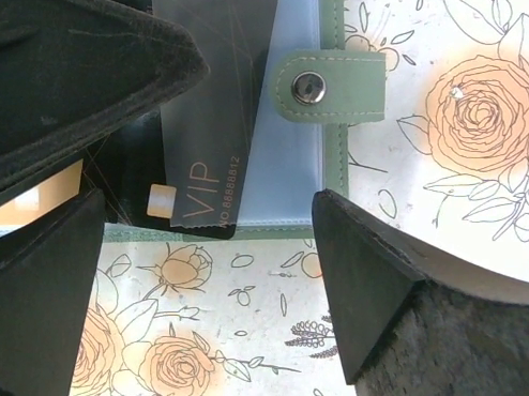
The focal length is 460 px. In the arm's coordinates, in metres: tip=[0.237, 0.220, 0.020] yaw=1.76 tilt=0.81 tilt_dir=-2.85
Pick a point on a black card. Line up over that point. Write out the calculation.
Black card: at (166, 166)
Spot straight below the gripper: (210, 197)
Gap right in the image ≈ -0.014 m
Gap up in the image ≈ 0.011 m
Image right, in the arm's axes = (cos(yaw), sin(yaw)) = (cos(1.76), sin(1.76)) = (-0.188, 0.982)
Image up, in the arm's axes = (-sin(yaw), cos(yaw)) = (-0.982, -0.188)
Move = gap right * image right + gap up * image up = -0.014 * (-0.188, 0.982) + 0.011 * (-0.982, -0.188) = (-0.008, -0.016) m
Target = tip + move = (0.237, 0.220) + (-0.008, -0.016) = (0.229, 0.204) m
Distance to move = sqrt((-0.008)^2 + (-0.016)^2) = 0.018 m
Lined up before the move (within 0.02 m)? 0.018 < 0.02, so yes
